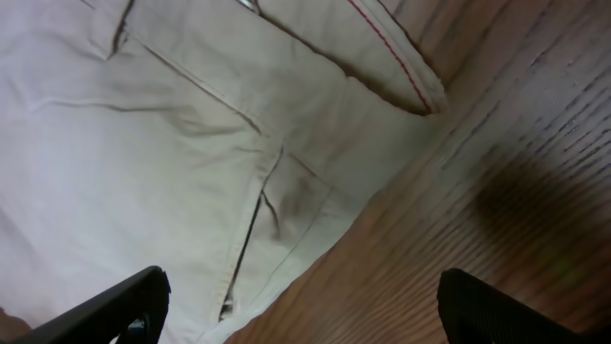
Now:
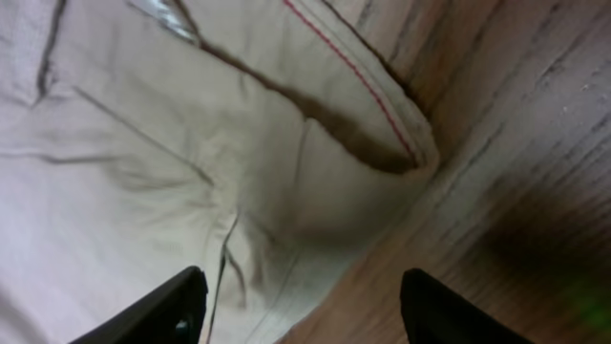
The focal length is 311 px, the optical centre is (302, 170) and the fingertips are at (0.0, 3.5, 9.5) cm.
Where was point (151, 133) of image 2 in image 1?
[209, 87]
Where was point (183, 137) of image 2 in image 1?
[238, 91]
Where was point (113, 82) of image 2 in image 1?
[180, 42]
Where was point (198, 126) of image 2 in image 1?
[251, 82]
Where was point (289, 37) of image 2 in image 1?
[333, 12]
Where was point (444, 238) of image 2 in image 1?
[447, 196]
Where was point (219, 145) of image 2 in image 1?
[268, 98]
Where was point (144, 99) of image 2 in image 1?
[206, 57]
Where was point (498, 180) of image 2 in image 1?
[493, 147]
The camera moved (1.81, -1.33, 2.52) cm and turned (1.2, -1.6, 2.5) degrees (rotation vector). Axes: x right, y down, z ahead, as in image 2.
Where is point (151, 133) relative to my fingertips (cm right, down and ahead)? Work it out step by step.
In image 1: (209, 87)
Lens distortion: small
Corrected for the turn = (209, 87) rotated by (-1.2, 1.6, -2.5) degrees = (216, 98)
Parallax in x = 216 - 151 = 65 px
Pixels from centre = 216 - 302 = -86 px
Depth = (focal length * move right - pixels from centre * move ahead) / parallax = (311 * 1.81 - (-86) * 2.52) / 65 = (562.91 - (-216.72)) / 65 = 779.63 / 65 = 12.0 cm
Right of the camera = (x - centre x) * depth / focal length = (151 - 302) * 12.0 / 311 = -5.8 cm
Down from the camera = (y - centre y) * depth / focal length = (133 - 170) * 12.0 / 311 = -1.4 cm
From the fingertips = (right, down, depth) - fingertips = (-5.8, -1.4, 12.0) - (0.0, 3.5, 9.5) = (-5.8, -4.9, 2.5) cm
Between the fingers? no
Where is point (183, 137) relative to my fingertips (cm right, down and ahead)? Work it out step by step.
In image 1: (238, 91)
Lens distortion: small
Corrected for the turn = (238, 91) rotated by (-1.2, 1.6, -2.5) degrees = (244, 101)
Parallax in x = 244 - 183 = 61 px
Pixels from centre = 244 - 302 = -58 px
Depth = (focal length * move right - pixels from centre * move ahead) / parallax = (311 * 1.81 - (-58) * 2.52) / 61 = (562.91 - (-146.16)) / 61 = 709.07 / 61 = 11.6 cm
Right of the camera = (x - centre x) * depth / focal length = (183 - 302) * 11.6 / 311 = -4.4 cm
Down from the camera = (y - centre y) * depth / focal length = (137 - 170) * 11.6 / 311 = -1.2 cm
From the fingertips = (right, down, depth) - fingertips = (-4.4, -1.2, 11.6) - (0.0, 3.5, 9.5) = (-4.4, -4.7, 2.1) cm
Between the fingers? no
